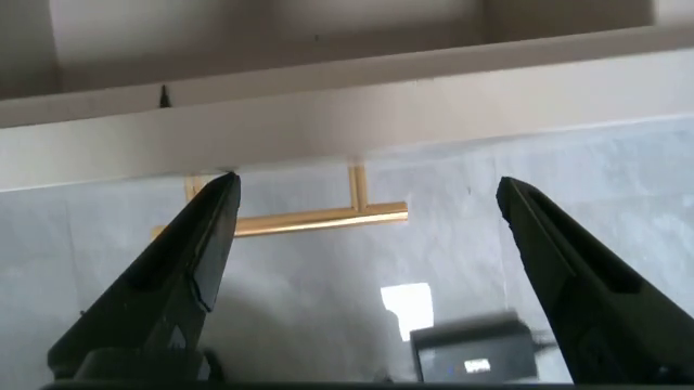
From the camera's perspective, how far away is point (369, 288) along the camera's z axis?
28.74 inches
